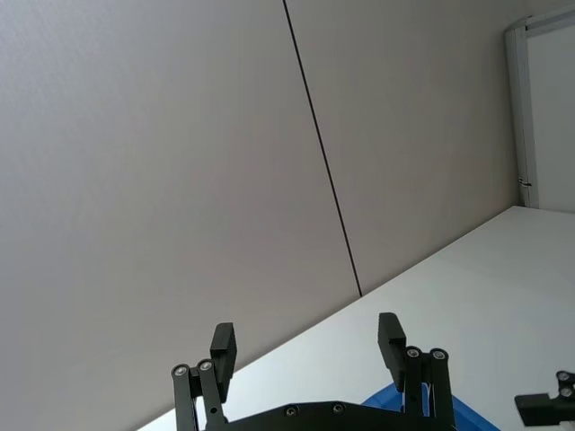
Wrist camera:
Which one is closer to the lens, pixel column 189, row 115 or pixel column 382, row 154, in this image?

Between pixel column 189, row 115 and pixel column 382, row 154, the lens is nearest to pixel column 189, row 115.

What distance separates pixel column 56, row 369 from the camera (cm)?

Looking through the camera, pixel column 56, row 369 is about 42.0 cm away.

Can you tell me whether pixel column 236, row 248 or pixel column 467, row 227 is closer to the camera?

Comparing pixel column 236, row 248 and pixel column 467, row 227, the smaller distance from the camera belongs to pixel column 236, row 248.

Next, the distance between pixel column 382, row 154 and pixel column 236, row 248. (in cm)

The actual distance between pixel column 382, row 154 and pixel column 236, row 248 is close to 28.5 cm.

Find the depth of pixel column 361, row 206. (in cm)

The camera's distance to pixel column 361, row 206 comes out to 58.8 cm.

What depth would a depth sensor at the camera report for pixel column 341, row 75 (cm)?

The estimated depth of pixel column 341, row 75 from the camera is 53.4 cm.

